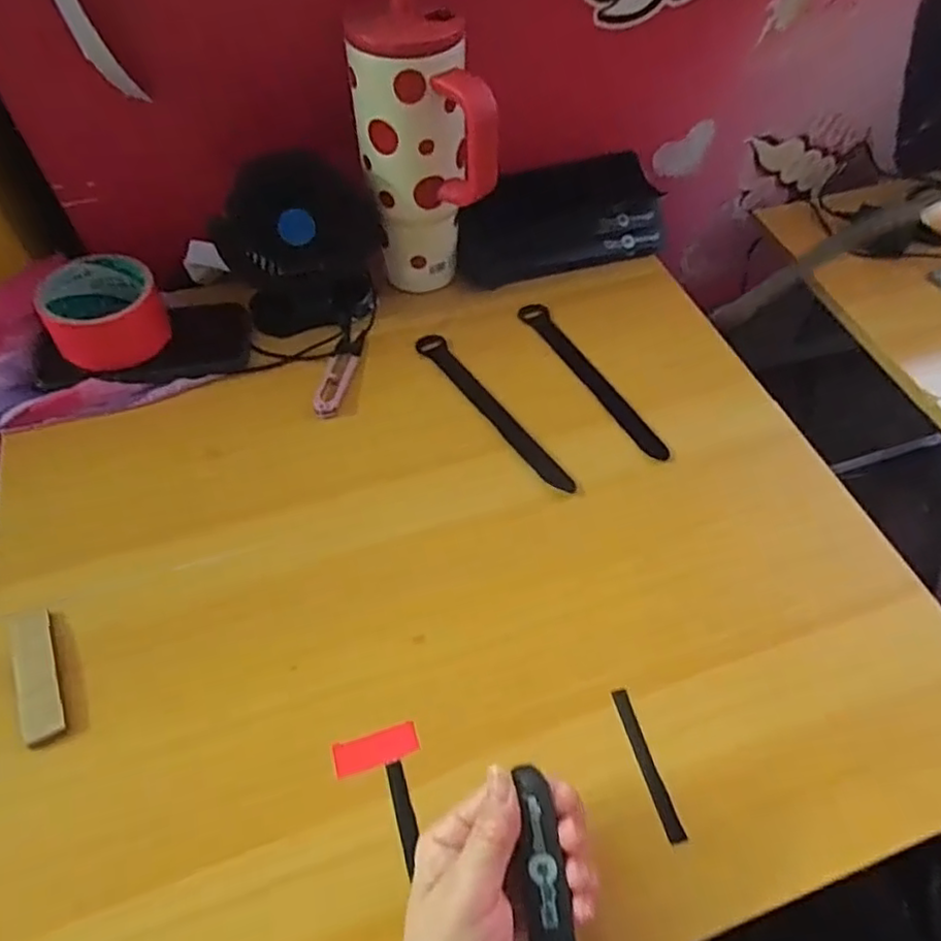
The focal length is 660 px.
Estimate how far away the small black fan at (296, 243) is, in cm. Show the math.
Edges: (291, 148), (291, 336)
Actual size: about 15.5 cm
Size in the image = 336 - 148 = 188 px
Depth = focal length * actual size / size in the image = 660 * 15.5 / 188 = 54.4 cm
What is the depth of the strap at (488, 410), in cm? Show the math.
Edges: (421, 337), (574, 493)
Actual size: about 17.6 cm
Size in the image = sqrt((574 - 421)^2 + (493 - 337)^2) = 219 px
Depth = focal length * actual size / size in the image = 660 * 17.6 / 219 = 53.0 cm
